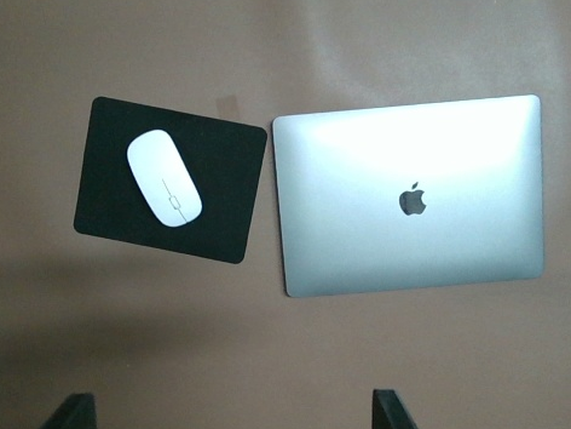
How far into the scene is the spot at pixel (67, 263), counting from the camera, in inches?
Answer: 21.7
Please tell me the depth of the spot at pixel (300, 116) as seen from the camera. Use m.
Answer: 0.536
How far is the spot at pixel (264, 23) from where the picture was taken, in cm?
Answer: 53.1
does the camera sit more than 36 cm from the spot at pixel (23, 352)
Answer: Yes
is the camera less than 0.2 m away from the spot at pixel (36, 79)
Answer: No
